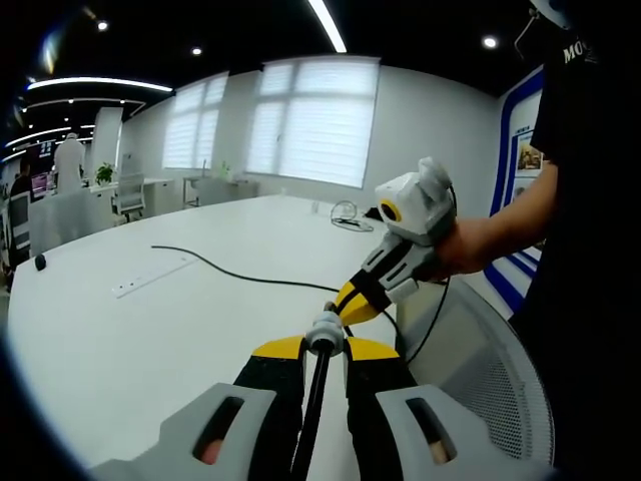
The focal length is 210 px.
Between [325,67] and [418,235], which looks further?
[325,67]

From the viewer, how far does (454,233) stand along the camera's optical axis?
20.5 cm

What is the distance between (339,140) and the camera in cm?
236.2

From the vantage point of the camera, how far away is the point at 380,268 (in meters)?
0.251

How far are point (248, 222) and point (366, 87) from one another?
7.459 feet

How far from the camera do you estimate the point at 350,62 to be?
202.3cm

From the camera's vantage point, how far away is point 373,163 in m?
2.283

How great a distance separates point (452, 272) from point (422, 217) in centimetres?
9.0

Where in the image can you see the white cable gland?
[325, 331]

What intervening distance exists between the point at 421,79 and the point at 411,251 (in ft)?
8.984

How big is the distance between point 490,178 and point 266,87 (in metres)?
3.235

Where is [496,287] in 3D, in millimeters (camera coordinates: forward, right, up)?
(1410, 1548, -395)

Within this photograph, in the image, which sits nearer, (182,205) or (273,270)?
(273,270)

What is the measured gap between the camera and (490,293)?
1.481m

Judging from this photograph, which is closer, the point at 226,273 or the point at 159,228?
the point at 226,273

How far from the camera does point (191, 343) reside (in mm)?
284

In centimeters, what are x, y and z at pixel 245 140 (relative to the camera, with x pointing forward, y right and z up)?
(277.6, -117.3, 154.0)

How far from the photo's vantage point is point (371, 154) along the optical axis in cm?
226.6
